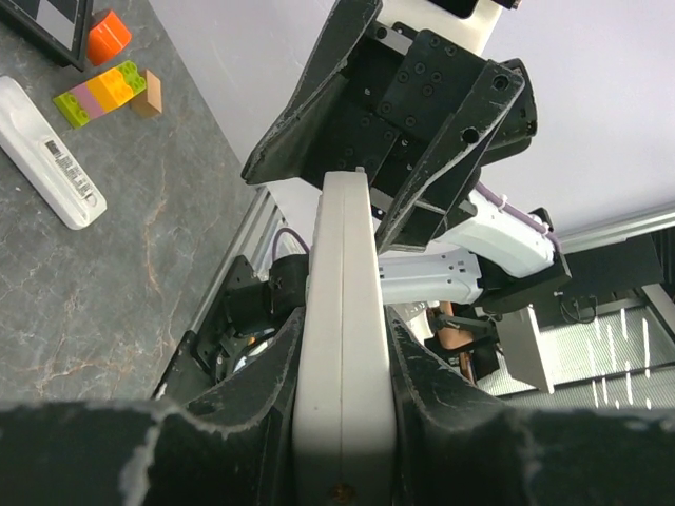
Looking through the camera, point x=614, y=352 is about 427.2 cm away.
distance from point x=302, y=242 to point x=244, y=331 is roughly 32.7 cm
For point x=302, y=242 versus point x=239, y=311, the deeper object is point x=302, y=242.
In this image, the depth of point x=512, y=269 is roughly 52.1 cm.
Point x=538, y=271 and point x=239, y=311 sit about 36.6 cm from each other.
